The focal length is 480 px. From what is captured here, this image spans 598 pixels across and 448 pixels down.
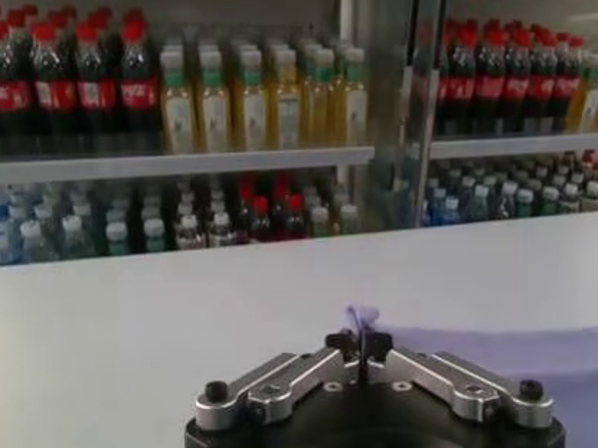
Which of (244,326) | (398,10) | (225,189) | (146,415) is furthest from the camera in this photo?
(225,189)

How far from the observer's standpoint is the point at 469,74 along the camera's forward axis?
1.04 metres

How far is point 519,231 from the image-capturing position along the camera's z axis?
0.53 metres

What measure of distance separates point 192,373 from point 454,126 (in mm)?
934

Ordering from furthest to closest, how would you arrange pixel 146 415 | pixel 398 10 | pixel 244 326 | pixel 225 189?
pixel 225 189 > pixel 398 10 > pixel 244 326 > pixel 146 415

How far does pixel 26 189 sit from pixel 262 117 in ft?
1.87

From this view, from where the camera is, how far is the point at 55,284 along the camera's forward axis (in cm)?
42.3

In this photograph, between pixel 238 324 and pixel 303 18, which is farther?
pixel 303 18

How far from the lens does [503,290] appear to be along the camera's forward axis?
16.67 inches

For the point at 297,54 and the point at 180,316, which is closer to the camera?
the point at 180,316

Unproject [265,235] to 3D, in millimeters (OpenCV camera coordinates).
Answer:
(-71, 25, 1057)

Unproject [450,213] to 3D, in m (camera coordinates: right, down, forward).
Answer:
(0.374, -0.025, 1.151)

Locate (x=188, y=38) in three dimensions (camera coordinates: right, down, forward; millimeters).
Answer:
(-243, -409, 1063)

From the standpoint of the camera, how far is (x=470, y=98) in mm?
1061

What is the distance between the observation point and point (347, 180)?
1.32 m

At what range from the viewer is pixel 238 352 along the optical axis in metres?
0.35

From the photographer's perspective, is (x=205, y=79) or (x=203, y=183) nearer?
(x=205, y=79)

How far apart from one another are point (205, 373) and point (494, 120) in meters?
1.00

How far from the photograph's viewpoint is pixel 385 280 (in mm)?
437

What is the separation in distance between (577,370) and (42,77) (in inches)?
35.90

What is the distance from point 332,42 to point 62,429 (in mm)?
954

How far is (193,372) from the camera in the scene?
0.33 meters

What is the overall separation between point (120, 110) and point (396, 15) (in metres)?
0.56
